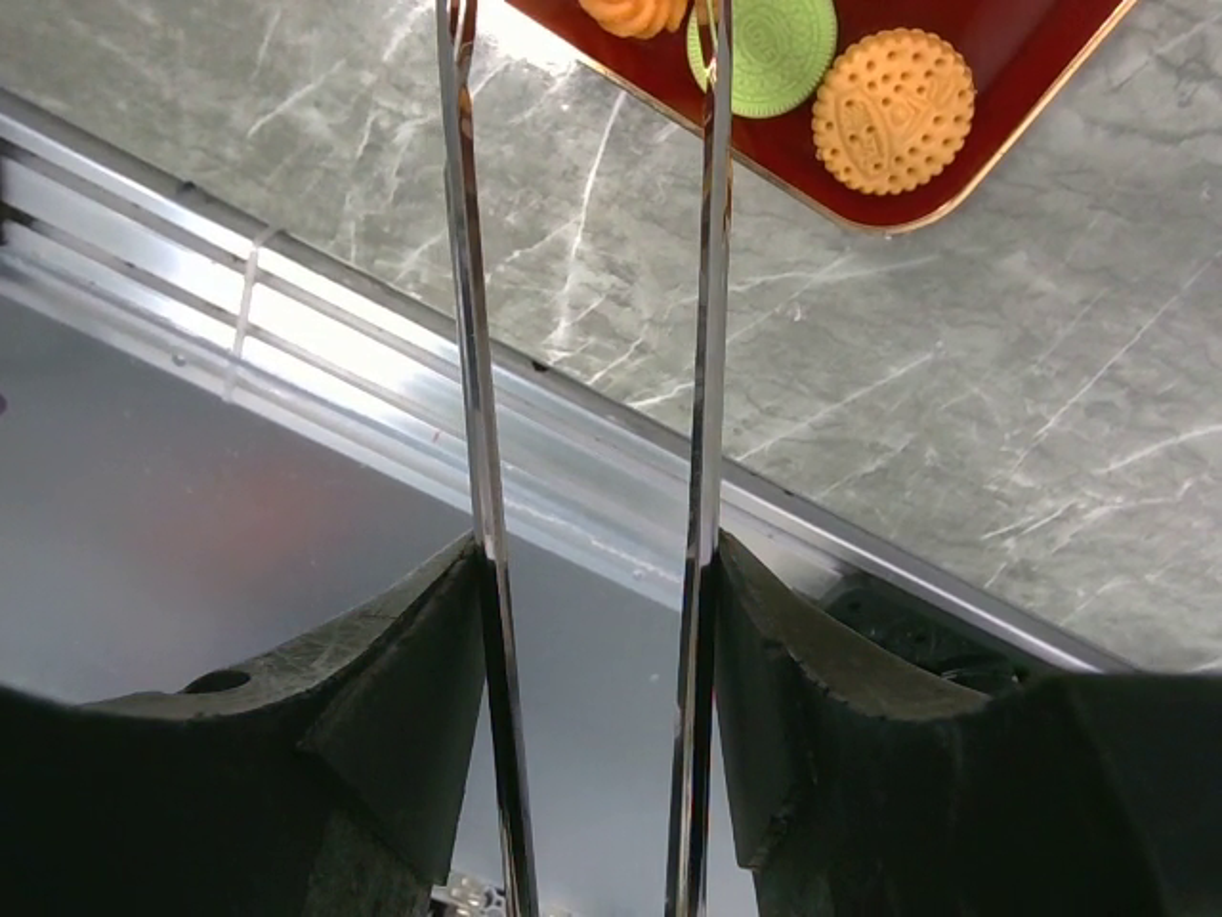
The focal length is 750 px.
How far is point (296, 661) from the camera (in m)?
0.08
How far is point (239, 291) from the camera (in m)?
0.32
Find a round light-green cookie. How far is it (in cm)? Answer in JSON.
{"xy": [764, 48], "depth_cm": 22.6}
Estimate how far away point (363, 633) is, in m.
0.09
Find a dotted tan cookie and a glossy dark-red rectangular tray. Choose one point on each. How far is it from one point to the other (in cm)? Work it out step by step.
Dotted tan cookie: at (894, 109), depth ≈ 22.8 cm
Glossy dark-red rectangular tray: at (1022, 39), depth ≈ 22.1 cm
Offset across the image ≈ 4.0 cm
Depth offset = 22.8 - 22.1 = 0.7 cm
Straight-line distance = √(offset across the image² + depth offset²) = √(4.0² + 0.7²) = 4.1 cm
